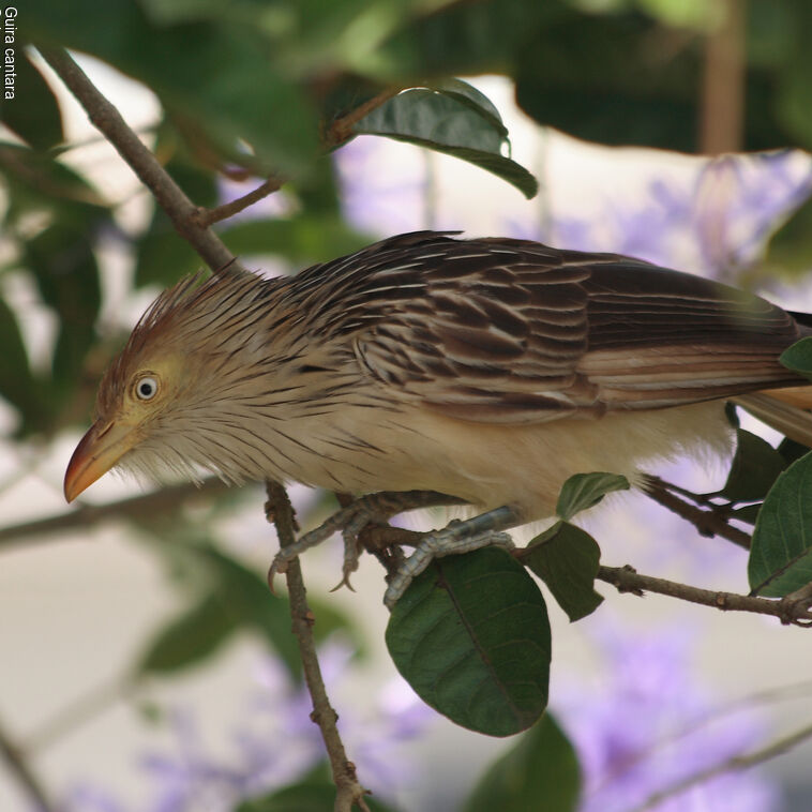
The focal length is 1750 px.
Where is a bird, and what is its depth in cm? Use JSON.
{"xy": [446, 370], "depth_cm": 50.3}
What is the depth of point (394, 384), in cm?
50.3
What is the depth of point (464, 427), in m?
0.50
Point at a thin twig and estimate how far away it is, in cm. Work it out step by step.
Pixel: (141, 162)
Edge pixels: (49, 49), (229, 269)
Size in the image = √((229 - 49)² + (269 - 49)²) = 284 px
True size ≈ 7.7 cm
Depth = focal length × true size / size in the image = 1750 × 7.7 / 284 = 47.4 cm
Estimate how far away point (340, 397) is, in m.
0.51
